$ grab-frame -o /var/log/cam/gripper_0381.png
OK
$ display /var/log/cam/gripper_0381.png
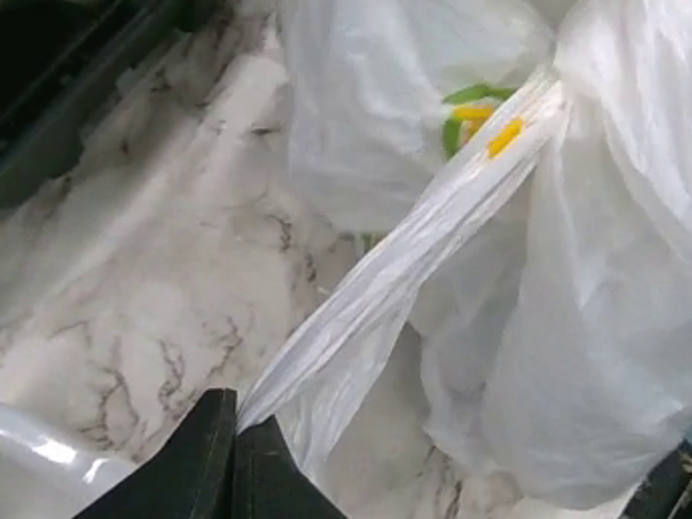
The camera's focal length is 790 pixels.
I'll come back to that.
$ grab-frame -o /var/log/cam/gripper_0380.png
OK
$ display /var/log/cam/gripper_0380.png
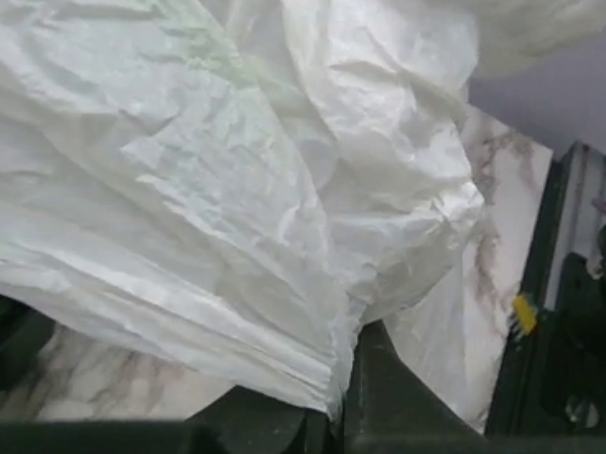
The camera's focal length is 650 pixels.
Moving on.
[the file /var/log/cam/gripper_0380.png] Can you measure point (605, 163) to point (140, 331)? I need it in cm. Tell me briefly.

Straight-line distance, point (605, 163) to point (140, 331): 80.2 centimetres.

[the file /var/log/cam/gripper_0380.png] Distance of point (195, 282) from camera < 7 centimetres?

Nope.

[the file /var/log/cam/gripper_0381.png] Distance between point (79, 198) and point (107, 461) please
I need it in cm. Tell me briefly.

The actual distance between point (79, 198) and point (107, 461) is close to 15.6 centimetres.

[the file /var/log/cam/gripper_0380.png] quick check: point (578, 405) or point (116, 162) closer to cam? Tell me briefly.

From the camera's viewpoint, the closer of point (578, 405) and point (116, 162) is point (116, 162).

